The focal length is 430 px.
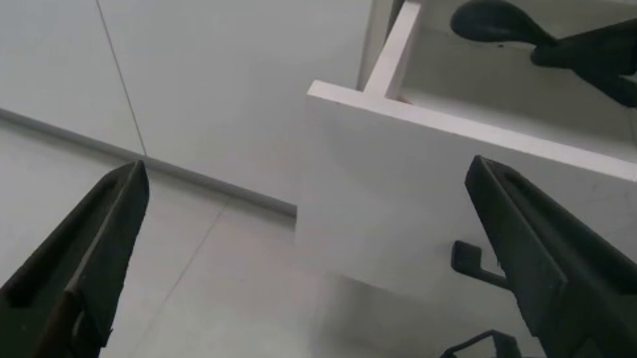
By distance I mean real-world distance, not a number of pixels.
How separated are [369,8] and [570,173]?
0.986ft

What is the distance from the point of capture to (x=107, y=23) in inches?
24.44

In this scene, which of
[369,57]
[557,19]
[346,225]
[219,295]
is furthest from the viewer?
[219,295]

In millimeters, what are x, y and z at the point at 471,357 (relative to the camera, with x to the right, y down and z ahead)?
(237, 280, 705)

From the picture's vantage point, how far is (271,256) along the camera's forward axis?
82.0cm

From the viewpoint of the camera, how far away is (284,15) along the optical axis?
53.2cm

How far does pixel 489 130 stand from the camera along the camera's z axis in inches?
11.57

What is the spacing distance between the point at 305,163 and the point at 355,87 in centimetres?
25.2

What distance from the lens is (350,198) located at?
365mm

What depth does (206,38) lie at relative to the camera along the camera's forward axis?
1.938 feet

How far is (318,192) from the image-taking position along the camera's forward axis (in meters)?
0.370

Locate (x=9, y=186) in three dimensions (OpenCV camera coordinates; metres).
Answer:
(-0.660, 0.016, 0.869)

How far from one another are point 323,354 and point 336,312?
7.7cm

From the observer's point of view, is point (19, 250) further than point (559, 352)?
Yes

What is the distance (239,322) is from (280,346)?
0.081 m

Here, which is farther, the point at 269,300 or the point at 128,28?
the point at 269,300

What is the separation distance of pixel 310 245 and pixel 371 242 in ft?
0.211

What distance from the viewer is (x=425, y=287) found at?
0.418m

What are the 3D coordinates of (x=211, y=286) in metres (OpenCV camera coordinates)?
(-0.197, 0.193, 0.774)

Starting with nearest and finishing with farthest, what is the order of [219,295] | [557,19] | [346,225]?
1. [346,225]
2. [557,19]
3. [219,295]

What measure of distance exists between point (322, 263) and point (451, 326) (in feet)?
1.384

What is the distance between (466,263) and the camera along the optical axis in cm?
35.2
